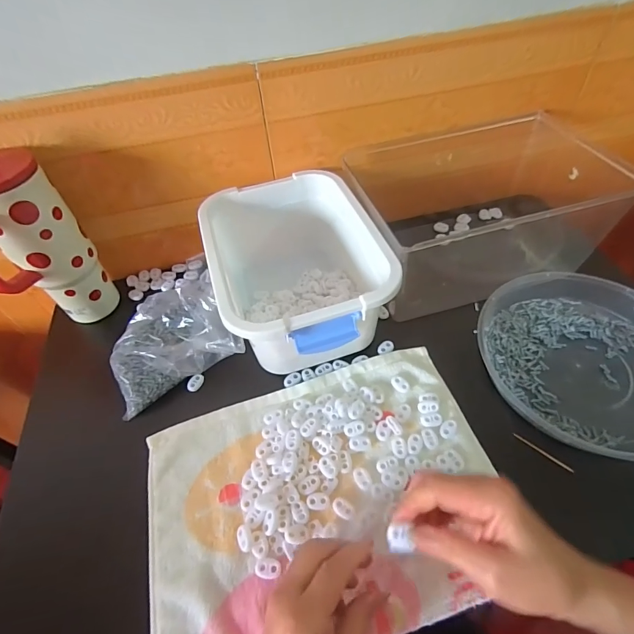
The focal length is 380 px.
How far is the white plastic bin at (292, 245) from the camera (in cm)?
47.4
